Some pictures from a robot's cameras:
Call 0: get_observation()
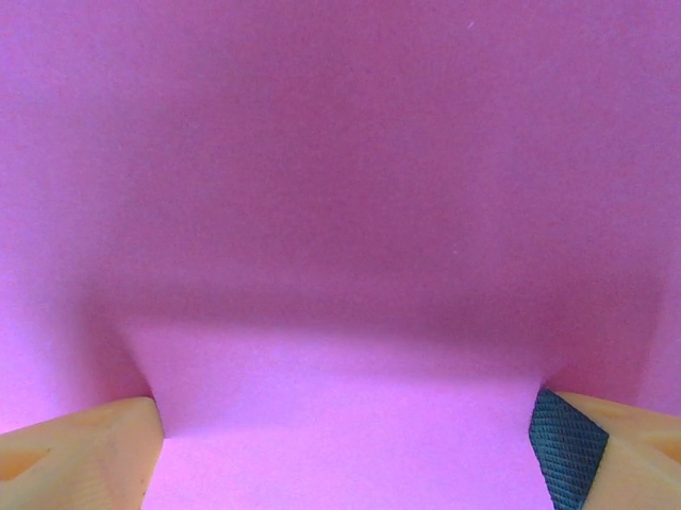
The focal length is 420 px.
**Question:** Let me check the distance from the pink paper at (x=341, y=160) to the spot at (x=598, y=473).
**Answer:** Approximately 7.0 cm

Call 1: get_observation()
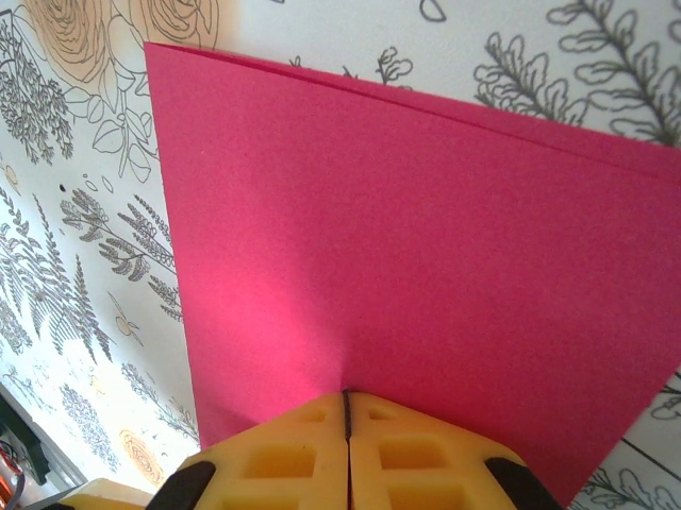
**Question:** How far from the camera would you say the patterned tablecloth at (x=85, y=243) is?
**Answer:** Approximately 14.2 cm

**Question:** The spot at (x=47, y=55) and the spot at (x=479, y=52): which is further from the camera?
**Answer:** The spot at (x=47, y=55)

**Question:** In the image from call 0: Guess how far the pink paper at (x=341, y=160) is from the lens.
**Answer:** Approximately 7.0 cm

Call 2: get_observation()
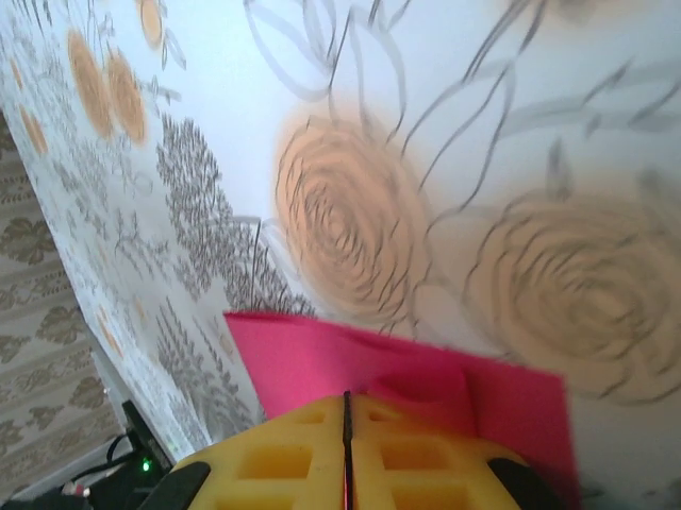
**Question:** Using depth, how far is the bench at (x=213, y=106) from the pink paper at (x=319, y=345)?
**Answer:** Approximately 6.1 cm

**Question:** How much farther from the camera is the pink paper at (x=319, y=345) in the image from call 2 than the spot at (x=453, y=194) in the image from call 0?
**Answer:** 2.4 cm

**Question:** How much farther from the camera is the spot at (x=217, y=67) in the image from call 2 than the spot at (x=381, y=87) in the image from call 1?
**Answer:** 2.9 cm

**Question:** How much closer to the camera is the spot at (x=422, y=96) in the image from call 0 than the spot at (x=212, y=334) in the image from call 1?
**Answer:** 4.7 cm

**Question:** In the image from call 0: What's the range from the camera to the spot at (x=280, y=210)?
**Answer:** Approximately 7.3 cm

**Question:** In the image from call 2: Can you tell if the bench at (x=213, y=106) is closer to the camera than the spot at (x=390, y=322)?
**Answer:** No

